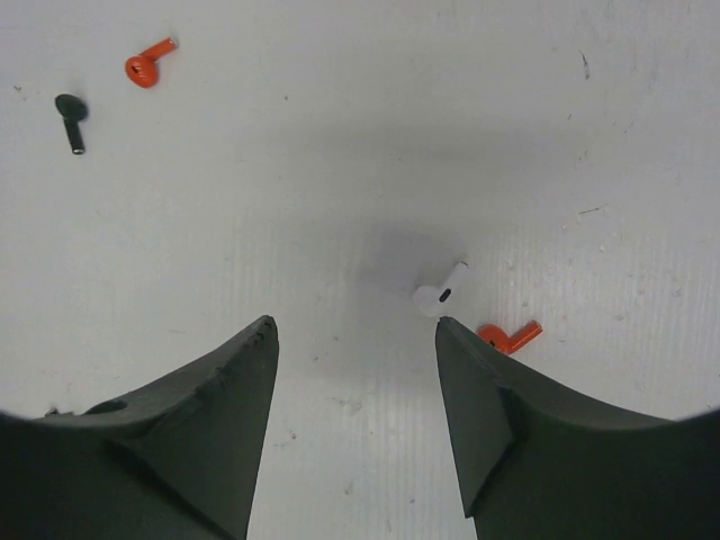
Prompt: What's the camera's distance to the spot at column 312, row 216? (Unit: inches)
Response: 9.3

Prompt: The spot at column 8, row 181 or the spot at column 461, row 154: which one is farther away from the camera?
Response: spot at column 8, row 181

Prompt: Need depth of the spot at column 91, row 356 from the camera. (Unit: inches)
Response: 10.6

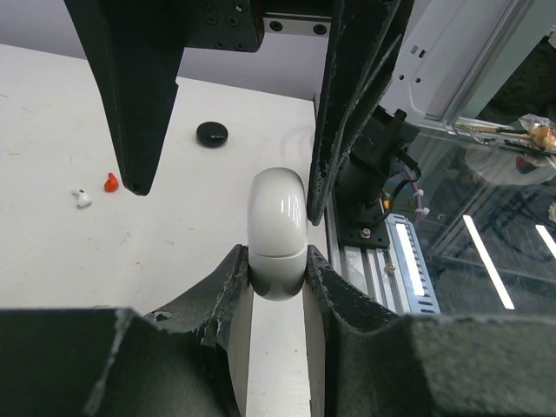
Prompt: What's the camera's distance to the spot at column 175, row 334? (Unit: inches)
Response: 1.7

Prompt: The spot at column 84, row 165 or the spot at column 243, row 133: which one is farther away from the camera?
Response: spot at column 243, row 133

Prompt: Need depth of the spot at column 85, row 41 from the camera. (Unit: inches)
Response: 4.6

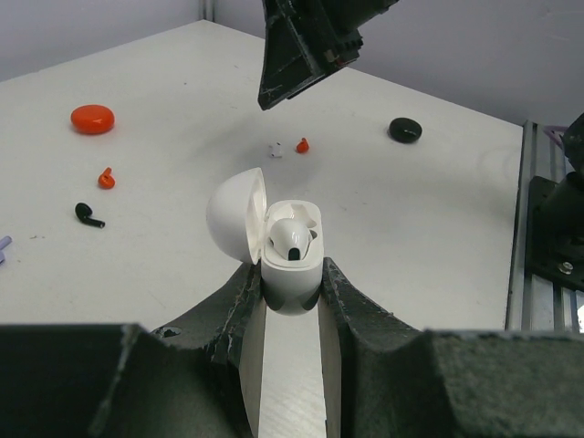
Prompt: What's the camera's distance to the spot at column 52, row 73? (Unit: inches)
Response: 21.3

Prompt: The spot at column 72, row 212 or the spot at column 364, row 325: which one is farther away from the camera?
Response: spot at column 72, row 212

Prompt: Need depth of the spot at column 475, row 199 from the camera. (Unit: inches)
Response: 18.1

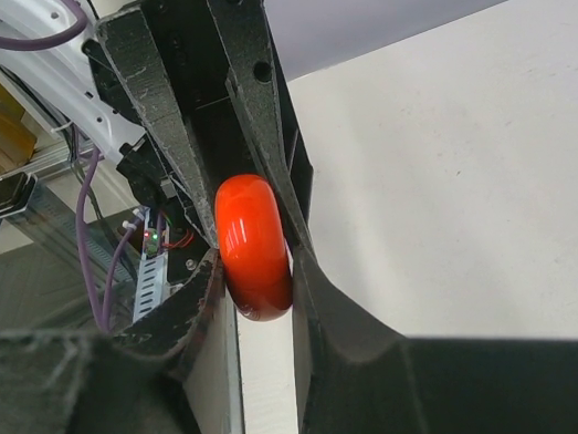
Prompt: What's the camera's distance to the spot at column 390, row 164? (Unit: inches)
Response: 20.4

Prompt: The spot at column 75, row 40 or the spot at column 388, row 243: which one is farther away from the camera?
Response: spot at column 388, row 243

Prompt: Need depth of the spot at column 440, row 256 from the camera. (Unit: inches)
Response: 16.9

